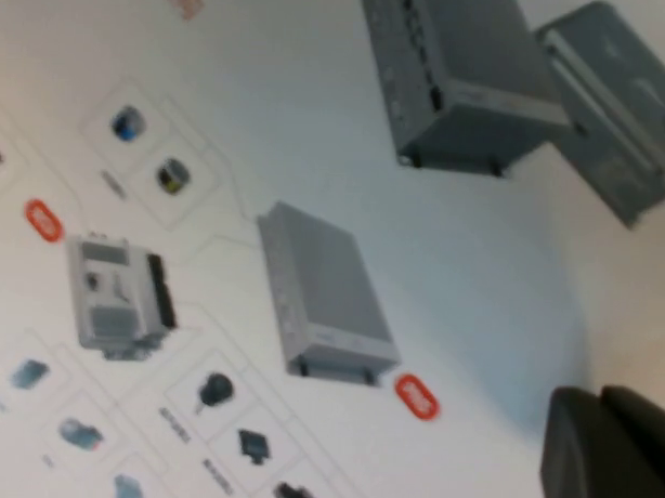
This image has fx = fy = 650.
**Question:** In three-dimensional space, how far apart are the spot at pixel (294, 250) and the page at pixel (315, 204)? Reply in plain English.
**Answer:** Around 11 mm, point to point.

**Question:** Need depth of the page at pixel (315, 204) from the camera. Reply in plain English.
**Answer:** Around 144 mm.

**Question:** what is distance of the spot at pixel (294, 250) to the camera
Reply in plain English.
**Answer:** The spot at pixel (294, 250) sits about 145 mm away.

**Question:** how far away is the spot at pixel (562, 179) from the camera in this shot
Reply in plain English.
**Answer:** Maybe 132 mm.

